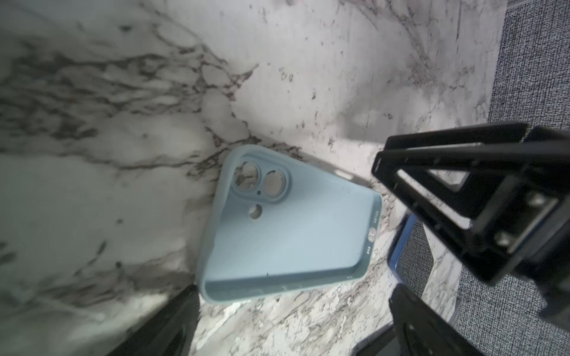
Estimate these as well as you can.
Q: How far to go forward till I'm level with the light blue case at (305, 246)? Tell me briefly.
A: About 43 mm along the axis.
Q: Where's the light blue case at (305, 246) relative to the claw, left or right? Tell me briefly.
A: That's right.
